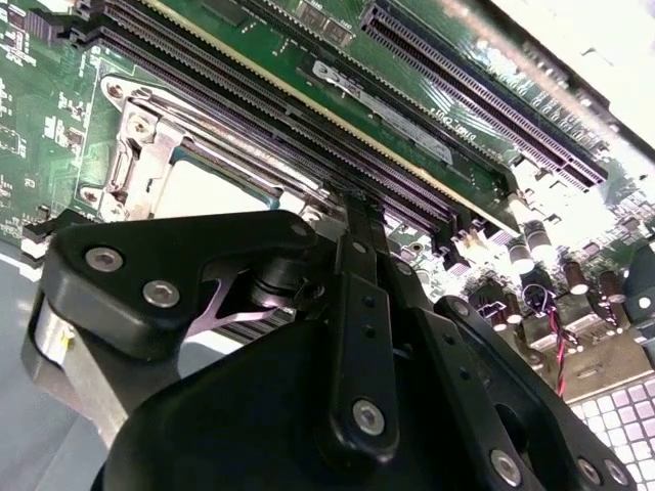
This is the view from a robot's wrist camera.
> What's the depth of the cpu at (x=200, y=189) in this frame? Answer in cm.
15.2 cm.
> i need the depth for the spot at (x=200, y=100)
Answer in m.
0.134 m.
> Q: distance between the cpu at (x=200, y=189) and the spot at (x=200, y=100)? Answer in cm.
3.3 cm.
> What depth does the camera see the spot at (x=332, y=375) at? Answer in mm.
67 mm.
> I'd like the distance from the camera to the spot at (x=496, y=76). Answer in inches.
4.6 in.
